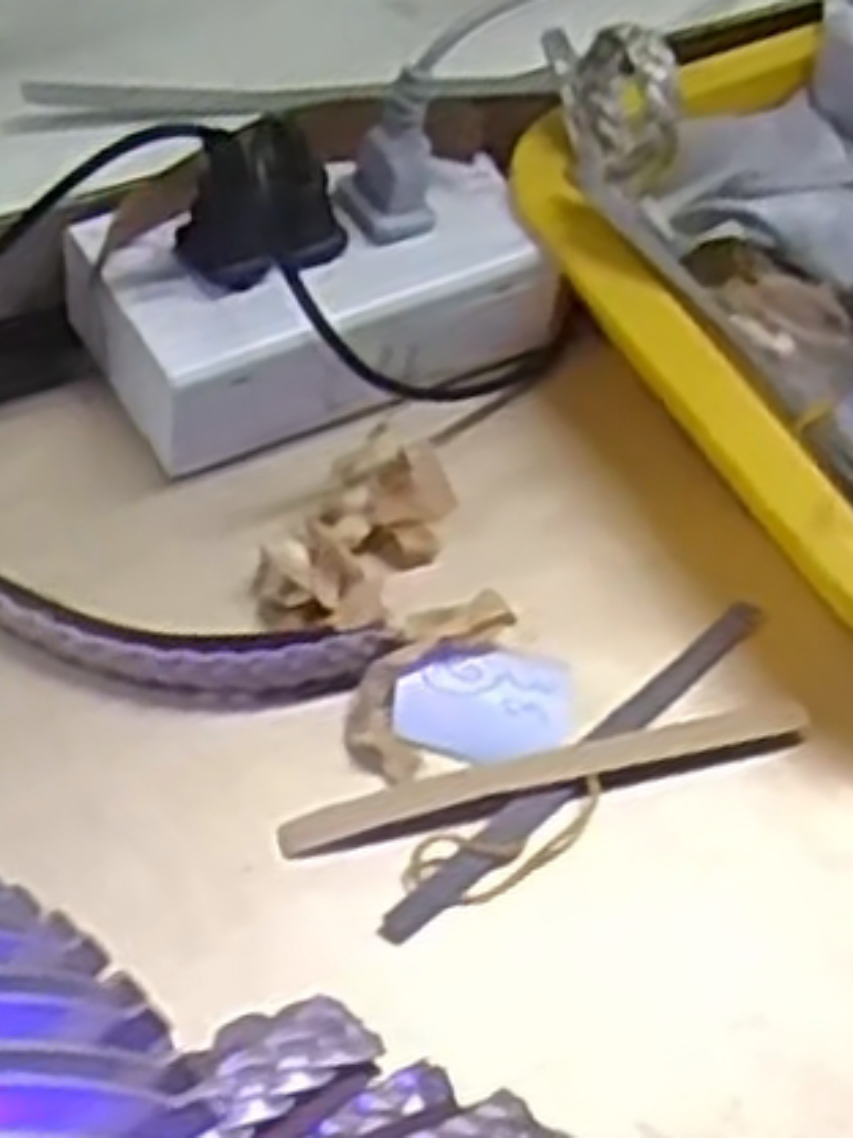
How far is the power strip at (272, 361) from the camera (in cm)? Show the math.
Edge pixels: (85, 346), (507, 187)
Real size: about 12.4 cm
Size in the image = sqrt((507 - 85)^2 + (346 - 187)^2) = 451 px
Focal length: about 1820 px
Depth = focal length * real size / size in the image = 1820 * 12.4 / 451 = 50.0 cm
